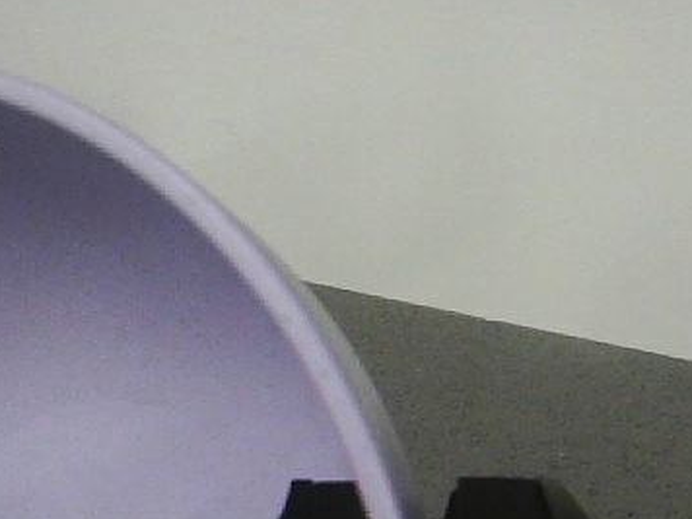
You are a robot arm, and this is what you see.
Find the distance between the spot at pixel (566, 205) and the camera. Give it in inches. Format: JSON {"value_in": 27.1}
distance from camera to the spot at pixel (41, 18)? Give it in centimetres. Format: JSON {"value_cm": 81.5}
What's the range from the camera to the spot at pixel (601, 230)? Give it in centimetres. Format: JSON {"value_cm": 68.6}
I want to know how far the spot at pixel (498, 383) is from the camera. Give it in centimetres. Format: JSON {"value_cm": 68.2}
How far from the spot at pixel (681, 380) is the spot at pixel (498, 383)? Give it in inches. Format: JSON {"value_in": 5.2}
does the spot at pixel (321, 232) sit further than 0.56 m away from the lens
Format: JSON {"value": true}
